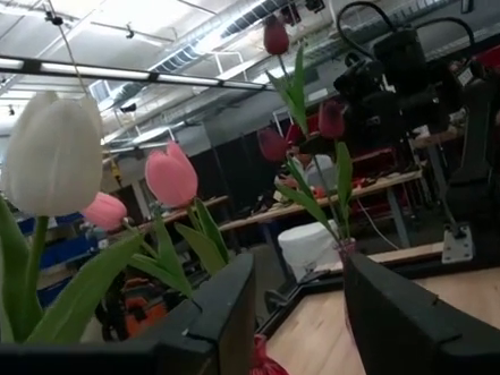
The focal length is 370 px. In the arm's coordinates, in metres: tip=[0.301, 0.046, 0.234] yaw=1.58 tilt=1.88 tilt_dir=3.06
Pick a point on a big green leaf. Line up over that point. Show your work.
Big green leaf: at (69, 313)
Spot straight below the gripper: below the picture
Offset right in the picture ≈ -0.089 m
Offset up in the picture ≈ 0.026 m
Picture right, in the arm's axes = (cos(yaw), sin(yaw)) = (cos(1.58), sin(1.58)) = (-0.009, 1.000)
Picture up, in the arm's axes = (-sin(yaw), cos(yaw)) = (-1.000, -0.009)
Move = offset right · picture right + offset up · picture up = -0.089 · (-0.009, 1.000) + 0.026 · (-1.000, -0.009) = (-0.025, -0.089) m
New position = tip + move = (0.301, 0.046) + (-0.025, -0.089) = (0.276, -0.043) m
Distance to move = √((-0.025)² + (-0.089)²) = 0.092 m
Already lined up (within 0.02 m)? 0.092 ≥ 0.02, so no
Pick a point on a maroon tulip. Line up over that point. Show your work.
Maroon tulip: at (273, 145)
Spot straight below the gripper: below the picture
Offset right in the picture ≈ 0.012 m
Offset up in the picture ≈ 0.370 m
Picture right, in the arm's axes = (cos(yaw), sin(yaw)) = (cos(1.58), sin(1.58)) = (-0.009, 1.000)
Picture up, in the arm's axes = (-sin(yaw), cos(yaw)) = (-1.000, -0.009)
Move = offset right · picture right + offset up · picture up = 0.012 · (-0.009, 1.000) + 0.370 · (-1.000, -0.009) = (-0.370, 0.009) m
New position = tip + move = (0.301, 0.046) + (-0.370, 0.009) = (-0.069, 0.055) m
Distance to move = √((-0.370)² + 0.009²) = 0.370 m
Already lined up (within 0.02 m)? 0.370 ≥ 0.02, so no
